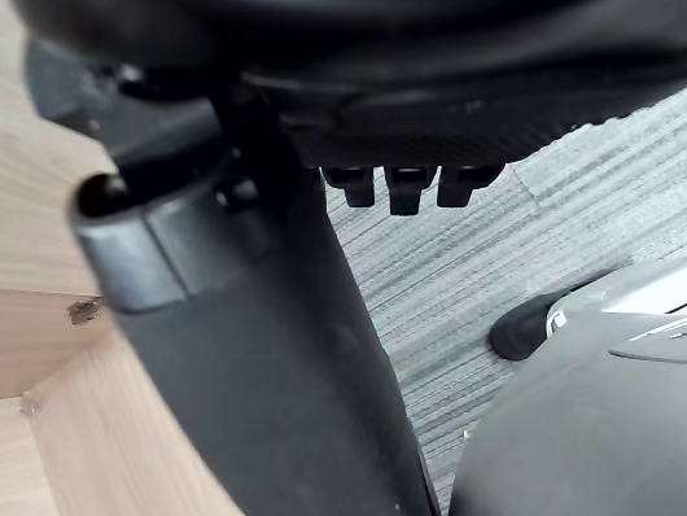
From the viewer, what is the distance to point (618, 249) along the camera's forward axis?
1.678 feet

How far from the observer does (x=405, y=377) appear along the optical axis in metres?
0.59

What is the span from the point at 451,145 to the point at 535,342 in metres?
0.52

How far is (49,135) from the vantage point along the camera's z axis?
0.36 metres

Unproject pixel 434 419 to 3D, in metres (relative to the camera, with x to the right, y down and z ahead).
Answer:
(0.136, 0.239, 0.566)

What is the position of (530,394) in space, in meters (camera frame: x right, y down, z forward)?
(0.067, 0.049, 0.136)

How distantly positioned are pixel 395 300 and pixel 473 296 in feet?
0.39

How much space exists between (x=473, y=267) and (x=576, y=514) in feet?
1.71

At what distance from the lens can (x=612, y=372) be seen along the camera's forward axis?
4.79 inches

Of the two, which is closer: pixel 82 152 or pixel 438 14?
pixel 438 14

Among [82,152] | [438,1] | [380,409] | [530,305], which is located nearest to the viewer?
[438,1]

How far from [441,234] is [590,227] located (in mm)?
202

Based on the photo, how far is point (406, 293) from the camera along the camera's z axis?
0.60 metres

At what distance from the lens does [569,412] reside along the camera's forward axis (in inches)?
4.26

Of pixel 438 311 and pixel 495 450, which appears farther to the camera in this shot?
pixel 438 311

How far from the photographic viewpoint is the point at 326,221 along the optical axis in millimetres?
65

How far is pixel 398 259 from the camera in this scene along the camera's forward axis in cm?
61.4

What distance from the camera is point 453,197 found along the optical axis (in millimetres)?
149

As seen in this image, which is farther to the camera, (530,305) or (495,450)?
(530,305)

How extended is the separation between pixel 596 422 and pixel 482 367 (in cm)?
49.1

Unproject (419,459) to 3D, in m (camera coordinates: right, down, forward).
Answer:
(0.016, 0.043, 0.081)

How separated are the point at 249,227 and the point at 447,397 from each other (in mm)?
579

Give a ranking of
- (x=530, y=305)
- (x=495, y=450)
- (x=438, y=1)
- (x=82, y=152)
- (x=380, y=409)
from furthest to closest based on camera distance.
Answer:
(x=530, y=305)
(x=82, y=152)
(x=495, y=450)
(x=380, y=409)
(x=438, y=1)
